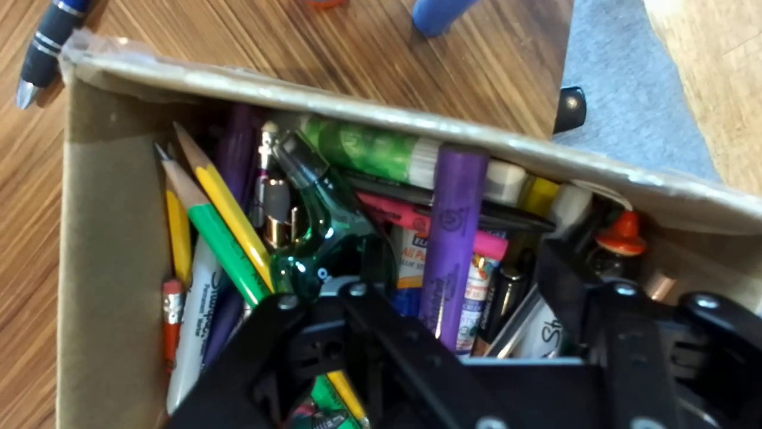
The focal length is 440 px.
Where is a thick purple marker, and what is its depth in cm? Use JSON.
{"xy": [461, 159], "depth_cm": 14.8}
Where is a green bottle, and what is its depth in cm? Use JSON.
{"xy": [342, 248], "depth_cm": 15.9}
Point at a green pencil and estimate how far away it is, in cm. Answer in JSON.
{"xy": [205, 218], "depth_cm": 15.7}
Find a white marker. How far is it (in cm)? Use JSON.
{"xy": [207, 270], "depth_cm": 17.5}
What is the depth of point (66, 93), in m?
0.105
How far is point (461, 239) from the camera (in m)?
0.158
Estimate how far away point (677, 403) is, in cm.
7.5
